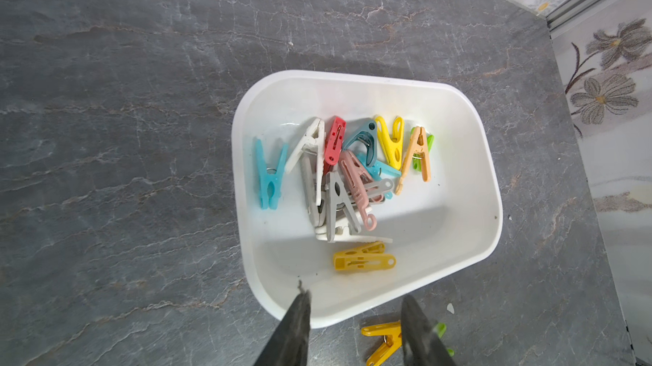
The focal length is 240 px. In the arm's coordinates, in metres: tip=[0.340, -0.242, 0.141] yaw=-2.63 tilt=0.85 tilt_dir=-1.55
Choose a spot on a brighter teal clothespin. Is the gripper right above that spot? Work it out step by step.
Brighter teal clothespin: at (271, 180)
Where the gripper would land: (282, 267)
Offset right in the picture ≈ -0.016 m
Offset up in the picture ≈ 0.066 m
Picture right, in the arm's axes = (cos(yaw), sin(yaw)) = (cos(-2.63), sin(-2.63)) = (-0.872, -0.490)
Picture up, in the arm's axes = (-sin(yaw), cos(yaw)) = (0.490, -0.872)
Move = offset right × picture right + offset up × picture up = -0.016 × (-0.872, -0.490) + 0.066 × (0.490, -0.872) = (0.046, -0.050) m
New position = tip + move = (0.340, -0.242) + (0.046, -0.050) = (0.386, -0.292) m
Length of the move = √(0.046² + (-0.050)²) = 0.068 m
Lined up (within 0.02 m)? 0.068 ≥ 0.02, so no
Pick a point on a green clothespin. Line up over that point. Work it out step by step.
Green clothespin: at (440, 328)
Where the gripper would land: (282, 267)
Offset right in the picture ≈ 0.171 m
Offset up in the picture ≈ -0.067 m
Picture right, in the arm's axes = (cos(yaw), sin(yaw)) = (cos(-2.63), sin(-2.63)) = (-0.872, -0.490)
Picture up, in the arm's axes = (-sin(yaw), cos(yaw)) = (0.490, -0.872)
Move = offset right × picture right + offset up × picture up = 0.171 × (-0.872, -0.490) + (-0.067) × (0.490, -0.872) = (-0.182, -0.025) m
New position = tip + move = (0.340, -0.242) + (-0.182, -0.025) = (0.158, -0.267) m
Length of the move = √((-0.182)² + (-0.025)²) = 0.184 m
Lined up already (within 0.02 m)? 0.184 ≥ 0.02, so no
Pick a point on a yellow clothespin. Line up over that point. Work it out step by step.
Yellow clothespin: at (392, 144)
Where the gripper would land: (282, 267)
Offset right in the picture ≈ 0.104 m
Offset up in the picture ≈ 0.111 m
Picture right, in the arm's axes = (cos(yaw), sin(yaw)) = (cos(-2.63), sin(-2.63)) = (-0.872, -0.490)
Picture up, in the arm's axes = (-sin(yaw), cos(yaw)) = (0.490, -0.872)
Move = offset right × picture right + offset up × picture up = 0.104 × (-0.872, -0.490) + 0.111 × (0.490, -0.872) = (-0.036, -0.148) m
New position = tip + move = (0.340, -0.242) + (-0.036, -0.148) = (0.304, -0.390) m
Length of the move = √((-0.036)² + (-0.148)²) = 0.152 m
Lined up already (within 0.02 m)? 0.152 ≥ 0.02, so no
